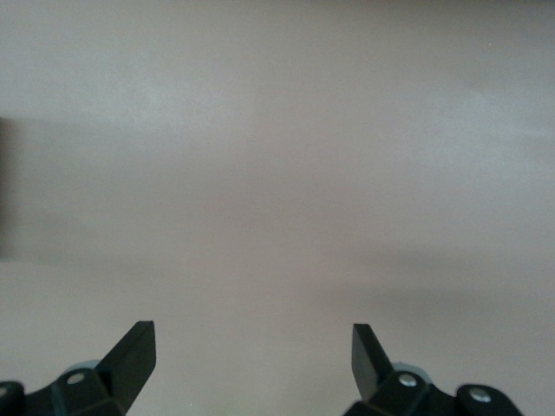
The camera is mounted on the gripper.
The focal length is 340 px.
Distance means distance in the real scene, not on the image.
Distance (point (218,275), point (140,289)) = 14.7 centimeters
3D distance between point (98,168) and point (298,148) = 34.6 centimeters
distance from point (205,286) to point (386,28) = 53.0 centimeters
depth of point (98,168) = 57.6 centimeters
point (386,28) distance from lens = 53.5 centimeters
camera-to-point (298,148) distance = 56.4 centimeters
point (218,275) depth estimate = 59.8 centimeters
